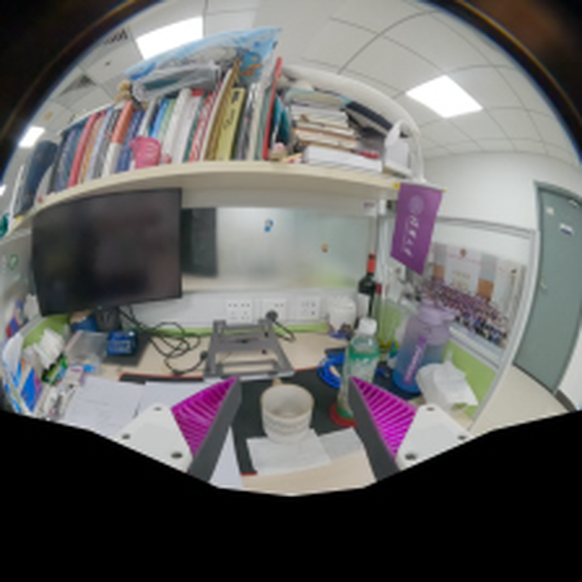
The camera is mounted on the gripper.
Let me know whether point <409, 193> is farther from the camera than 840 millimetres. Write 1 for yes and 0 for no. 0
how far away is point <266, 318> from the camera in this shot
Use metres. It's roughly 0.691 metres from the lens.
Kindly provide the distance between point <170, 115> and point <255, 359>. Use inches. ~27.3 inches
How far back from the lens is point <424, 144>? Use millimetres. 1999 millimetres, roughly.
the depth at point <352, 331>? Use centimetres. It's 71.3 centimetres away.
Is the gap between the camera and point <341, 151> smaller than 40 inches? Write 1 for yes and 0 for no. 1
